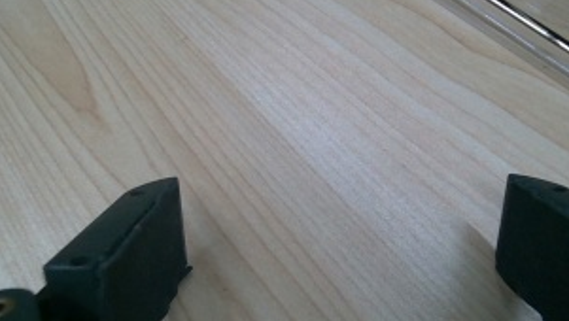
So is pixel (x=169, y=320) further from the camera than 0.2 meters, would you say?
Nope.
